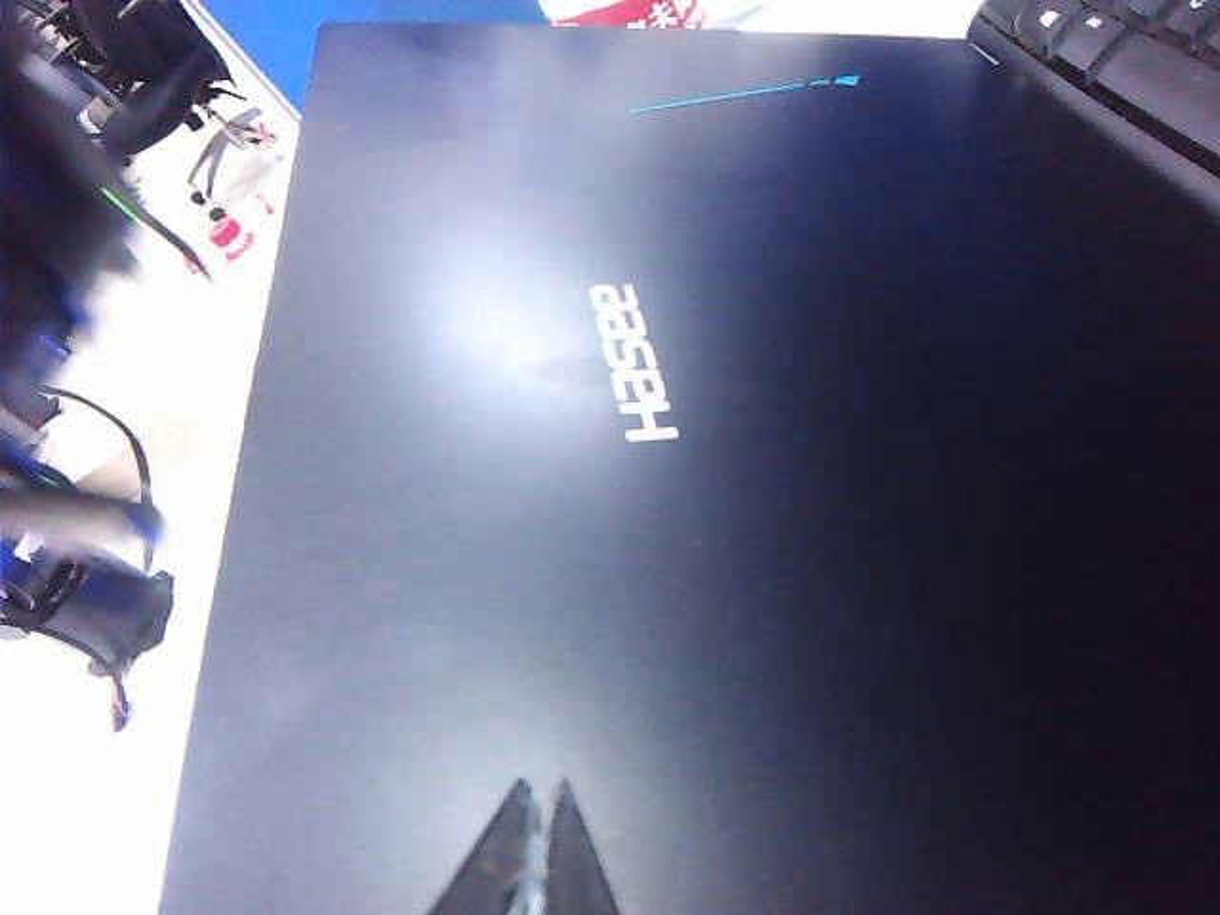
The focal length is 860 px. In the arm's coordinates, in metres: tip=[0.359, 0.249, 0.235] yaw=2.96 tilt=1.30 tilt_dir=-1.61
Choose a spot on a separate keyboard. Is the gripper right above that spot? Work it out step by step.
Separate keyboard: pixel (1140, 56)
Spot straight below the gripper: (664, 870)
Gap right in the picture: about 0.138 m
Gap up in the picture: about 0.251 m
Picture right, in the arm's axes = (cos(yaw), sin(yaw)) = (cos(2.96), sin(2.96)) = (-0.984, 0.181)
Picture up, in the arm's axes = (-sin(yaw), cos(yaw)) = (-0.181, -0.984)
Move = gap right * picture right + gap up * picture up = 0.138 * (-0.984, 0.181) + 0.251 * (-0.181, -0.984) = (-0.181, -0.222) m
Goal = tip + move = (0.359, 0.249) + (-0.181, -0.222) = (0.178, 0.027) m
Distance to move = sqrt((-0.181)^2 + (-0.222)^2) = 0.286 m
Lined up (within 0.02 m)? 0.286 >= 0.02, so no
